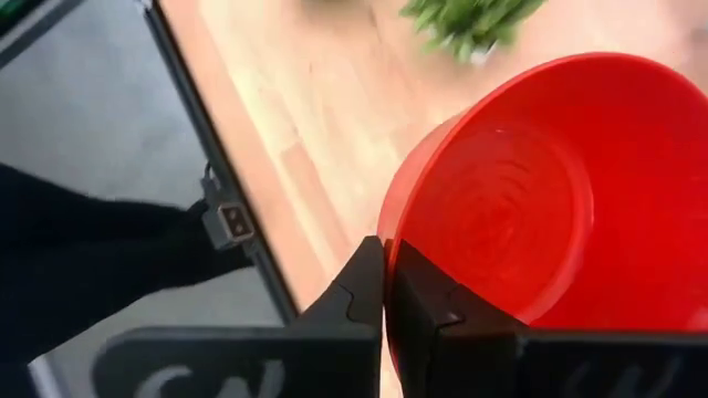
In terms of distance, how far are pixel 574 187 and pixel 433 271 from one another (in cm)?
11.1

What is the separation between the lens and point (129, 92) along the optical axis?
1.39 metres

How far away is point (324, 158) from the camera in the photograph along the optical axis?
1.416 feet

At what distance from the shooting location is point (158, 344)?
0.116ft

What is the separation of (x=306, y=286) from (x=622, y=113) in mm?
375

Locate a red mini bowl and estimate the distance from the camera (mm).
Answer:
(553, 210), 157 mm

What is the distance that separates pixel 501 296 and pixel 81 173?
176.0cm

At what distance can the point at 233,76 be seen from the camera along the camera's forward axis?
18.03 inches

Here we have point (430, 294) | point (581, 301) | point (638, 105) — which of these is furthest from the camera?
point (581, 301)

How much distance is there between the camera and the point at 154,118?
4.479 ft

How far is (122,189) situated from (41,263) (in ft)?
2.89

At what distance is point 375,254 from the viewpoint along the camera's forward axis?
9.1 centimetres

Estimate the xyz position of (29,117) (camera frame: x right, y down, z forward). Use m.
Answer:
(-1.380, -0.356, 1.521)

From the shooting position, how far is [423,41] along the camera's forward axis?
40.4cm

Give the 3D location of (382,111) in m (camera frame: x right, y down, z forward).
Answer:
(0.033, -0.103, 0.414)

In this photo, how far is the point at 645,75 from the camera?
113 millimetres

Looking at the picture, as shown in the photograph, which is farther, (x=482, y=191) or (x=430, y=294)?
(x=482, y=191)

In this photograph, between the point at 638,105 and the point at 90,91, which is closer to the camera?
the point at 638,105
